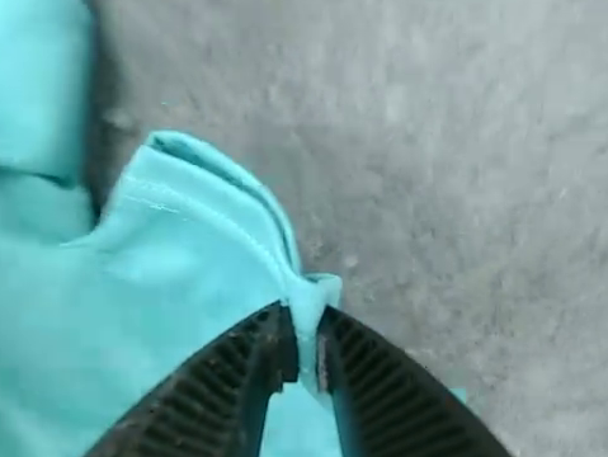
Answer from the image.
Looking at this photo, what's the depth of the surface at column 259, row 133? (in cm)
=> 17.8 centimetres.
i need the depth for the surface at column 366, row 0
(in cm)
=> 16.7 centimetres or so.
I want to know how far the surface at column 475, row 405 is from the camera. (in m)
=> The surface at column 475, row 405 sits about 0.197 metres away.
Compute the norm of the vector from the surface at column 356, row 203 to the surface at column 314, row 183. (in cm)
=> My estimate is 1.5 centimetres.
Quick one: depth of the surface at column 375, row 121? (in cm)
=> I'd say 17.5 centimetres.
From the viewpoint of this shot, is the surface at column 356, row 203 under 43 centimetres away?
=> Yes.
